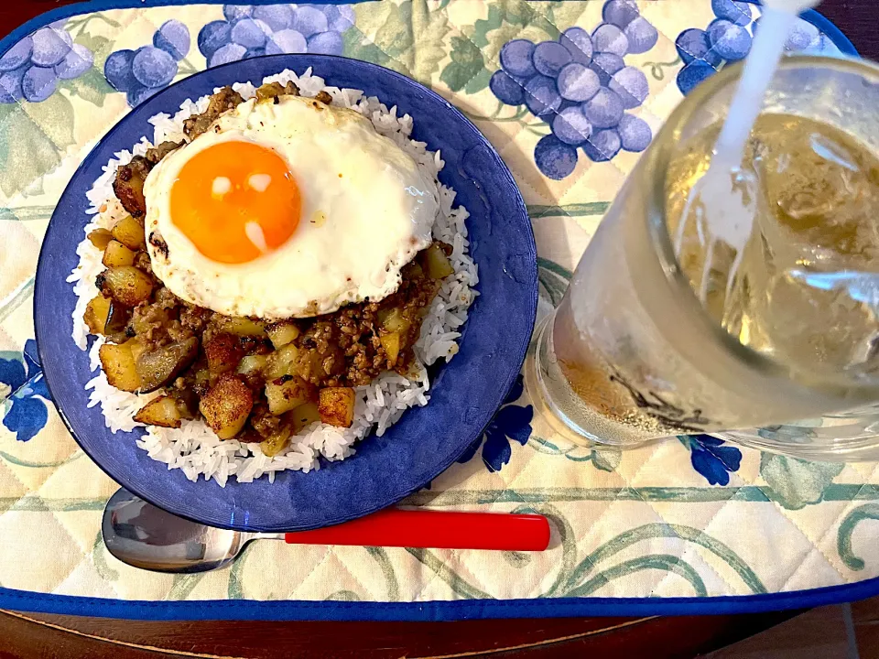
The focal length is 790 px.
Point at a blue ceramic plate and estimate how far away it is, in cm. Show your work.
Pixel: (374, 454)
Endpoints: (63, 417), (532, 242)
Apparent size = √((532 − 63)² + (417 − 242)²) = 501 px
Real size ≈ 23.1 cm
Distance from the camera = focal length × real size / apparent size = 790 × 23.1 / 501 = 36.4 cm
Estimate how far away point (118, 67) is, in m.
0.434
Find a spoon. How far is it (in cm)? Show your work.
Pixel: (383, 526)
Endpoints: (104, 537), (548, 530)
Apparent size = √((548 − 104)² + (537 − 530)²) = 444 px
Real size ≈ 20.4 cm
Distance from the camera = focal length × real size / apparent size = 790 × 20.4 / 444 = 36.3 cm
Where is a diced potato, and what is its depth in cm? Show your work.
Pixel: (227, 406)
Endpoints: (221, 438), (233, 375)
Apparent size = √((233 − 221)² + (438 − 375)²) = 64 px
Real size ≈ 2.8 cm
Distance from the camera = focal length × real size / apparent size = 790 × 2.8 / 64 = 34.6 cm
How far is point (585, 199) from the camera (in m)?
0.416
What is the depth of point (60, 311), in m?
0.371
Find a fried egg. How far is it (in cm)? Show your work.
Pixel: (287, 211)
Endpoints: (146, 225), (438, 198)
Apparent size = √((438 − 146)² + (225 − 198)²) = 293 px
Real size ≈ 12.9 cm
Distance from the camera = focal length × real size / apparent size = 790 × 12.9 / 293 = 34.8 cm
